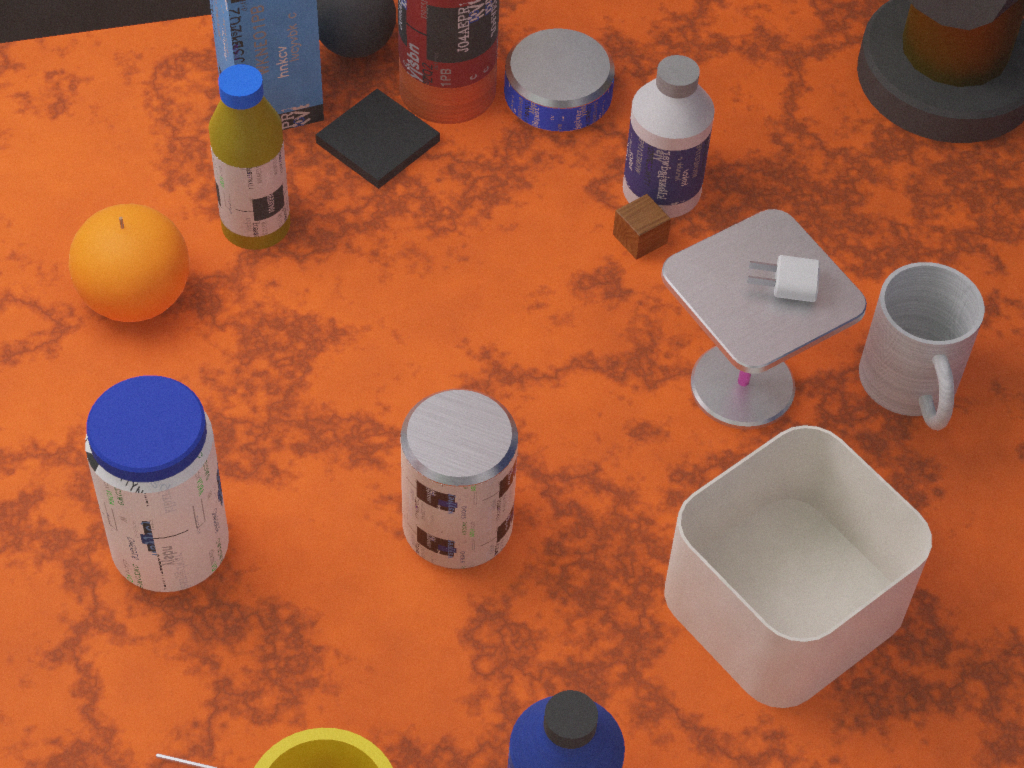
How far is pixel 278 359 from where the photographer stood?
143.8 centimetres

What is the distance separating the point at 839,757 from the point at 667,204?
1.471 feet

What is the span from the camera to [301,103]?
1547 millimetres

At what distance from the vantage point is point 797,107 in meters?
1.60

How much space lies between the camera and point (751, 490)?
4.392ft

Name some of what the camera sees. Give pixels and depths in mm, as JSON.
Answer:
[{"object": "can", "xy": [458, 477], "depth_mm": 1254}, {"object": "charger", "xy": [790, 277], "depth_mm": 1325}]

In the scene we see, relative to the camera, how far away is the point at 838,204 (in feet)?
5.05

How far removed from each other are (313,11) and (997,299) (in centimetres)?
54.3

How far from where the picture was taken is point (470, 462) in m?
1.26

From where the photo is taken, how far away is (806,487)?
1.36 m

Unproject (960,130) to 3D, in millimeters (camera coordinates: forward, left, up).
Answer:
(1563, -346, 195)

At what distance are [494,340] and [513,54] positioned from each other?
0.25 meters

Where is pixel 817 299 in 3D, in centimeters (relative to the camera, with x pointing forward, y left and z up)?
(133.5, -20.1, 5.6)

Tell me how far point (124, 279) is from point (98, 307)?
3.5cm

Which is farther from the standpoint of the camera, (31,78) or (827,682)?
(31,78)

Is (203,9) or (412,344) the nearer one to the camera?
(412,344)

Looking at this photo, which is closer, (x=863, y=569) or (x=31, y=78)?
(x=863, y=569)

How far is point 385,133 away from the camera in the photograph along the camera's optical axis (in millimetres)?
1553
